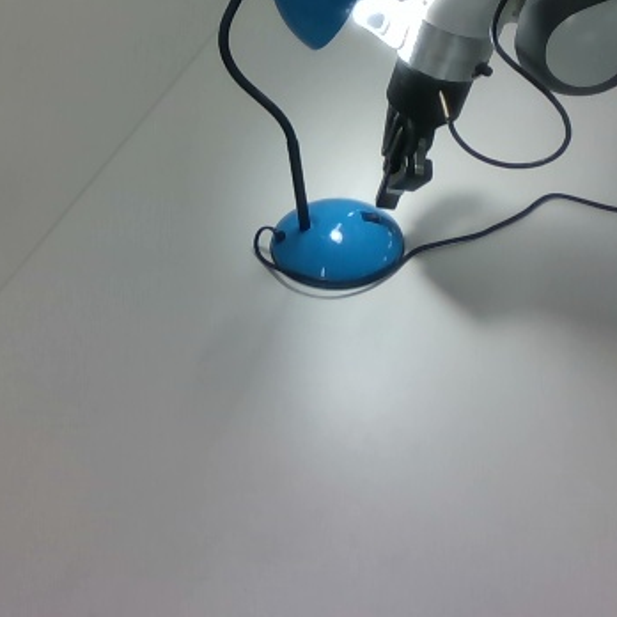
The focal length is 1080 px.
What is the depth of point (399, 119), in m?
1.06
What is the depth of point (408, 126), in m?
1.04
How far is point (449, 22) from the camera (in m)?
0.94
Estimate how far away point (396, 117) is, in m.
1.06
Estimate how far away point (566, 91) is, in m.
0.88
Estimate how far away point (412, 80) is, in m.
0.99
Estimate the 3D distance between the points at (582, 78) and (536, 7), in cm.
6.7
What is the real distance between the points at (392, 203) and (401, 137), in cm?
8.8
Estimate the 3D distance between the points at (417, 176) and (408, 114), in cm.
5.9
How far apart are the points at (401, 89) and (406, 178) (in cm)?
8.4
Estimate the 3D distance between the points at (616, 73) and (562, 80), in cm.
4.1
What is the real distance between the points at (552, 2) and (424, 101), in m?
0.18
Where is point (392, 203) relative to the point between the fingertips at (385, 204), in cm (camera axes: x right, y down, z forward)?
0.5, -0.2, -1.8
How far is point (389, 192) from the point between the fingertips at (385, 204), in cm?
3.1
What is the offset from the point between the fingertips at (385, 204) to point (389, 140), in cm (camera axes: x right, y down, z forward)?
-0.2, -6.4, -4.4
